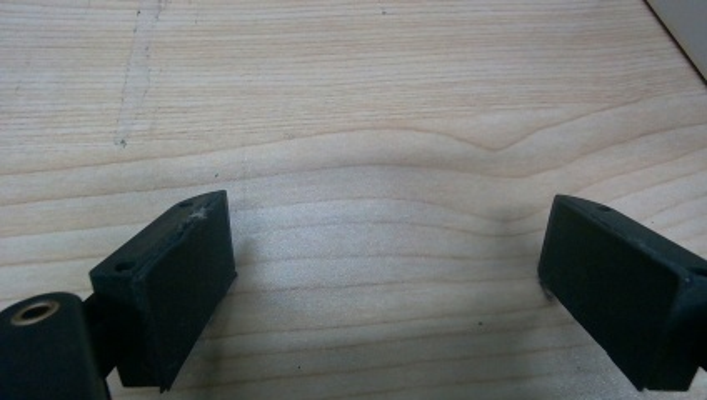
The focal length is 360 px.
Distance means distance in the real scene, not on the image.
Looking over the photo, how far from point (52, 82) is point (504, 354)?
18.2 cm

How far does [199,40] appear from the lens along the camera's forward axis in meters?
0.143

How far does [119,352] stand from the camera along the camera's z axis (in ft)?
0.200

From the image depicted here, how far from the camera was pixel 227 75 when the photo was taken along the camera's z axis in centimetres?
13.6

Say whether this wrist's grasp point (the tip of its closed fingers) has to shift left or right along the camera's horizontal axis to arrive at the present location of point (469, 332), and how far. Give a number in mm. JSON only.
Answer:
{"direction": "right", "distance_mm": 25}

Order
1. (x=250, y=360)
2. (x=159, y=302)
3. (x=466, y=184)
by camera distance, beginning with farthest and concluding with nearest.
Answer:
1. (x=466, y=184)
2. (x=250, y=360)
3. (x=159, y=302)

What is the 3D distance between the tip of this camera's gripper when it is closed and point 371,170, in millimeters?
22

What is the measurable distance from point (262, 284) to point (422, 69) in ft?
0.337

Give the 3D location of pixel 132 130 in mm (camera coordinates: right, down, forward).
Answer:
(-79, -25, 128)

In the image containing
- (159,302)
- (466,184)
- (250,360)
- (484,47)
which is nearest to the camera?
(159,302)

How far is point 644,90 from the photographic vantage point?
0.480 ft

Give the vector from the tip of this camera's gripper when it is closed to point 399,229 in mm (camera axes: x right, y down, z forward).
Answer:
(5, 2, 5)

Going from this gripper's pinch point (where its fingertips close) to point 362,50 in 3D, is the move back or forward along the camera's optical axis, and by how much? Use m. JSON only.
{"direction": "forward", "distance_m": 0.035}

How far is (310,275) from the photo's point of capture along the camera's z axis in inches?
4.41

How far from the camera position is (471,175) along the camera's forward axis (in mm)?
127

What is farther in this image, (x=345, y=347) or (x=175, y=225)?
(x=345, y=347)

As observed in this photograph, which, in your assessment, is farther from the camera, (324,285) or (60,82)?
(60,82)

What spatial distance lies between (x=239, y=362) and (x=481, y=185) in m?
0.095

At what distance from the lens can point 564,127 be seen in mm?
137

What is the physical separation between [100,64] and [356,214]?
0.378 feet

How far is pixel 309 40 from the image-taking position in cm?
14.7

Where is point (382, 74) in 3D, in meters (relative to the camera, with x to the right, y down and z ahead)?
(0.012, -0.050, 0.144)

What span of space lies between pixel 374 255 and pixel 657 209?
10.2cm

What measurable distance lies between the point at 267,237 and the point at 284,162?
27mm

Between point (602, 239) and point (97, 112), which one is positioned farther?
point (97, 112)

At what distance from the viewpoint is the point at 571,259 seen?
87 mm

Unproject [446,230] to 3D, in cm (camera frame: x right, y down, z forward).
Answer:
(3.0, 1.0, 11.9)
